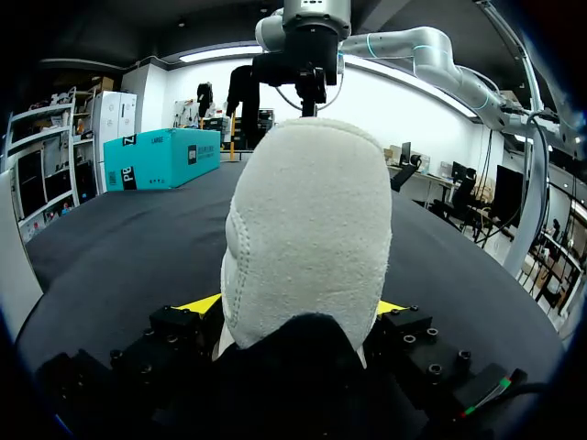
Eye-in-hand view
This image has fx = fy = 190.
Q1. How far into the scene is the spot at pixel (443, 144), counting from the camera? Measure in feet.
A1. 9.7

Q2. The spot at pixel (210, 84) — depth? Measure in feet.
A2. 6.6

Q3. From the viewpoint of this shot, is the spot at pixel (231, 112) under 4 feet away?
A3. no

Q4. Hey, which is nearer the camera, the spot at pixel (353, 63) or the spot at pixel (390, 115)?
A4. spot at pixel (353, 63)

Q5. Give me the range from the camera to the spot at pixel (254, 284). Measure in feet.
A5. 0.2

Q6. Would you say the spot at pixel (228, 82) sits under 20 feet away from the camera?
A6. yes

Q7. Give the 3D distance separating the spot at pixel (353, 63) and the spot at pixel (254, 284). Measure in feet.
A7. 12.0

